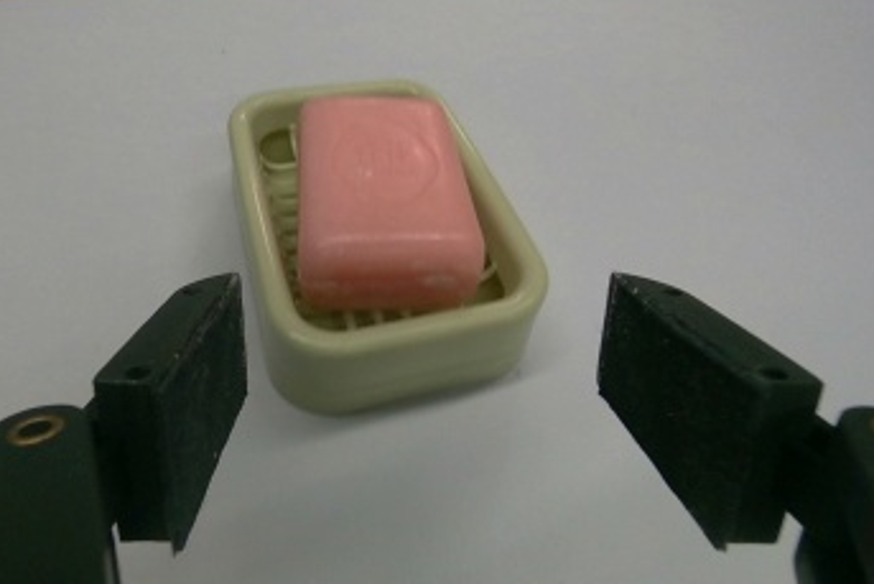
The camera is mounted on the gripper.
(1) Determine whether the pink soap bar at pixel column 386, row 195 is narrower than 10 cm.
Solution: Yes
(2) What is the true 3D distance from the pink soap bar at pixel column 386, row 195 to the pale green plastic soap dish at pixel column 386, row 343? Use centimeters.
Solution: About 4 cm
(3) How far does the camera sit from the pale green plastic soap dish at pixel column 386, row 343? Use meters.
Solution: About 0.15 m
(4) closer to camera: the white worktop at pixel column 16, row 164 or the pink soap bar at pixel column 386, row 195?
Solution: The pink soap bar
